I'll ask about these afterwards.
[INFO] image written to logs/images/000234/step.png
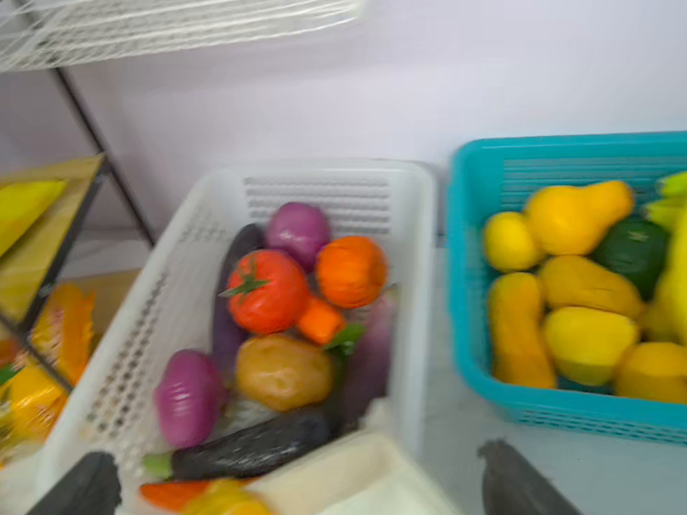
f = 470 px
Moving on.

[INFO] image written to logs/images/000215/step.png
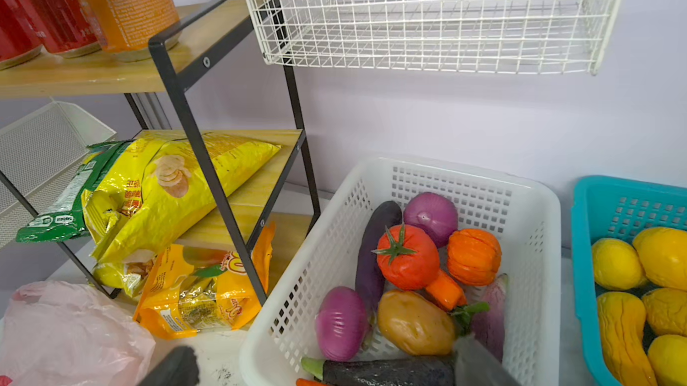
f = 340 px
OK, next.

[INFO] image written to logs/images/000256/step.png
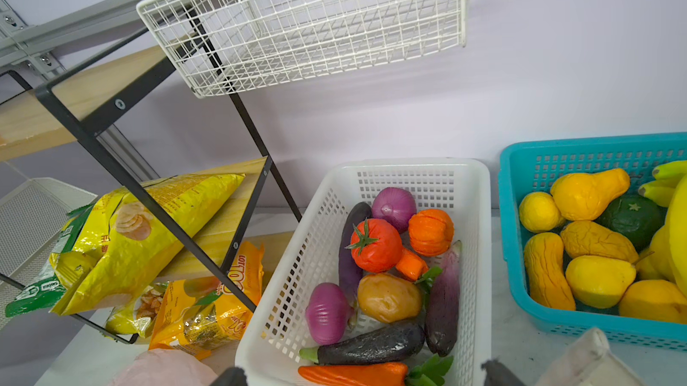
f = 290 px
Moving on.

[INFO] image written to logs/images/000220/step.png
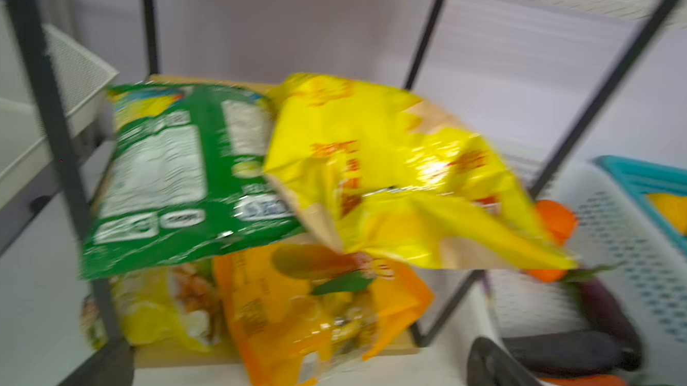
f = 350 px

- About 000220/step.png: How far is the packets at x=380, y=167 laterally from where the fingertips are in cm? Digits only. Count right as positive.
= 5.1
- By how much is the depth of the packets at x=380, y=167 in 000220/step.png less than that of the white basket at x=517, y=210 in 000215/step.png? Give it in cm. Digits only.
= 22.7
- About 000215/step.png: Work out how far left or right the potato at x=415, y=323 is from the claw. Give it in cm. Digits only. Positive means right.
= 10.8
